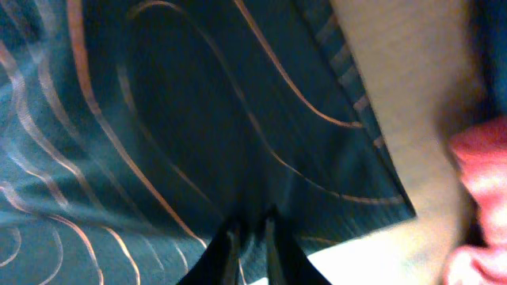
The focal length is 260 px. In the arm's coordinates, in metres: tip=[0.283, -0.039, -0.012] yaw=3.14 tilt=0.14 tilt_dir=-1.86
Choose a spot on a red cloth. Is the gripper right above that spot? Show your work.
Red cloth: pixel (478, 264)
Spot straight below the gripper: (250, 233)
Error right in the picture ~ 0.084 m
Error up in the picture ~ -0.010 m
Picture right, in the arm's axes = (cos(yaw), sin(yaw)) = (cos(3.14), sin(3.14)) = (-1.000, 0.002)
Picture up, in the arm's axes = (-sin(yaw), cos(yaw)) = (-0.002, -1.000)
Move = error right * picture right + error up * picture up = 0.084 * (-1.000, 0.002) + (-0.010) * (-0.002, -1.000) = (-0.084, 0.010) m
Goal = tip + move = (0.283, -0.039) + (-0.084, 0.010) = (0.199, -0.029) m
Distance to move = sqrt((-0.084)**2 + 0.010**2) = 0.085 m
Lined up (within 0.02 m)? 0.085 >= 0.02, so no
